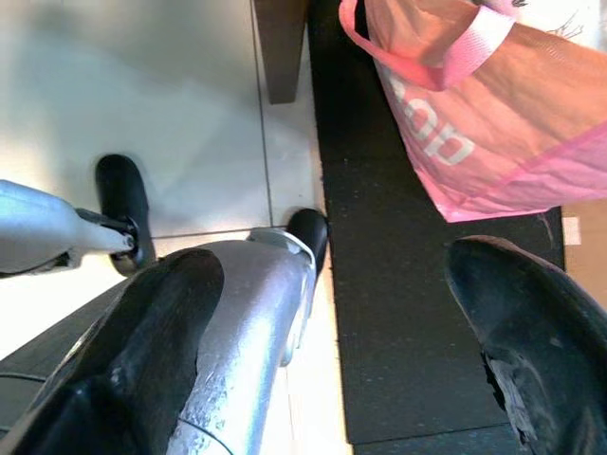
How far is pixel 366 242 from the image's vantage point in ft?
2.004

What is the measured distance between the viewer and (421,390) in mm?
623

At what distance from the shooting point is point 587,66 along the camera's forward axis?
226 millimetres

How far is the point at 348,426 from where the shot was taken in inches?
24.39

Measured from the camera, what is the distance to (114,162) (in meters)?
0.597

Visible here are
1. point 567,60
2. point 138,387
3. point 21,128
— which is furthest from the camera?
point 21,128

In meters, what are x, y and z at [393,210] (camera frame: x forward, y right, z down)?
(0.610, 0.143, -0.018)

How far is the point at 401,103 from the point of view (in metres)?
0.381

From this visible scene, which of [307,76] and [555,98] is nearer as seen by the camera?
[555,98]

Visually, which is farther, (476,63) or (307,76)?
(307,76)

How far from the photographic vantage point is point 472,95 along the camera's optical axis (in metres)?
0.299

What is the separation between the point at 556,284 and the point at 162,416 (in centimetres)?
7.6

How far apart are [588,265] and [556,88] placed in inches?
18.16

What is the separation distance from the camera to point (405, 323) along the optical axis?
0.616 m

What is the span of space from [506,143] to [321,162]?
327 mm

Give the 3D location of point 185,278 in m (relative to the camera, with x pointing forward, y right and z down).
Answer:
(0.080, -0.024, 0.012)

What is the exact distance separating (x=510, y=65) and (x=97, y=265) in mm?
631

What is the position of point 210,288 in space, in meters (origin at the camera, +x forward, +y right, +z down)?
(0.095, -0.023, 0.016)

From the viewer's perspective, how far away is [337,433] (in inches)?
25.53

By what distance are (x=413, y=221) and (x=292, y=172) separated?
208mm

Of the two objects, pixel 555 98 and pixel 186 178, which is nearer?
pixel 555 98

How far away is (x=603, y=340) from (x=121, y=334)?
0.253 feet

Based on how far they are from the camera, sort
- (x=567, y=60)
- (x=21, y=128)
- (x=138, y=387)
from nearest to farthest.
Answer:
1. (x=138, y=387)
2. (x=567, y=60)
3. (x=21, y=128)
